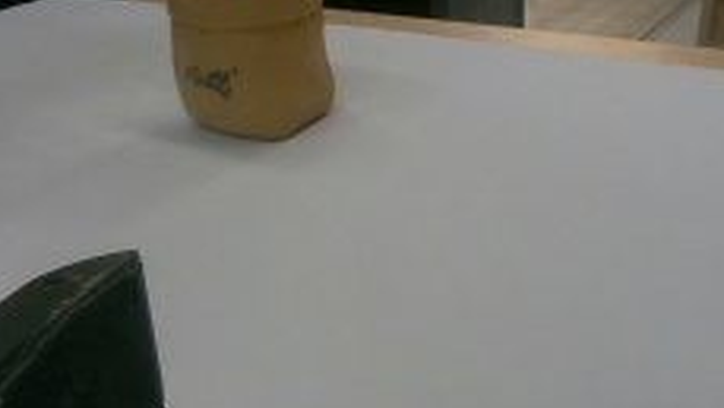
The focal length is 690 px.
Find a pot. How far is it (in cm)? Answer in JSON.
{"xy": [248, 45], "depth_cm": 33.6}
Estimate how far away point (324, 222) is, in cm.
29.6
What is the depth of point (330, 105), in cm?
39.0
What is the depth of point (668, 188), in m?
0.299
